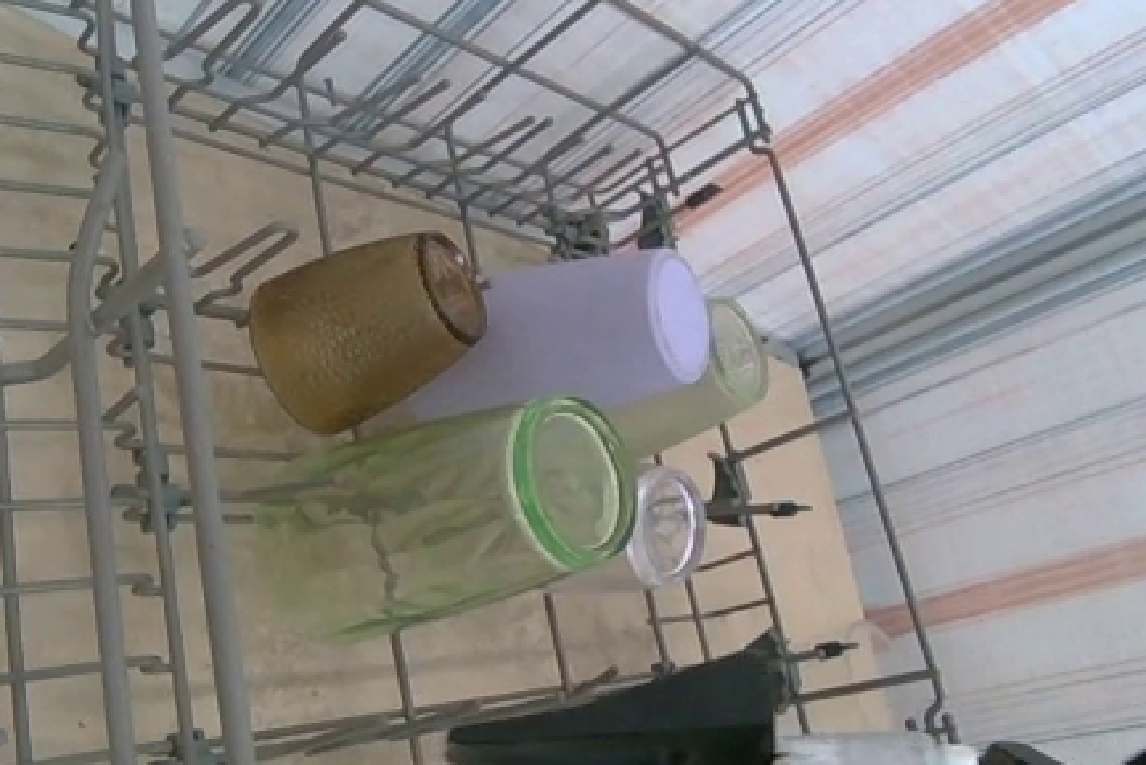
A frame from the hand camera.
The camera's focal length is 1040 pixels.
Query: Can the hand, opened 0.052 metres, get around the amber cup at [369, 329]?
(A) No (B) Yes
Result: (A)
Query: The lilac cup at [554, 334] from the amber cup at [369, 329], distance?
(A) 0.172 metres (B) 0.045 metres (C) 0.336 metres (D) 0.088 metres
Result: (D)
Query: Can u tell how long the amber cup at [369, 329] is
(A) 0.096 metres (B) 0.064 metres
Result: (A)
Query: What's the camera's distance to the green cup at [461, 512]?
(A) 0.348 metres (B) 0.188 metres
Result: (A)
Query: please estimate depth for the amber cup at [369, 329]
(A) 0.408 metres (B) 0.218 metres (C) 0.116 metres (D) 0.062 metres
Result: (A)
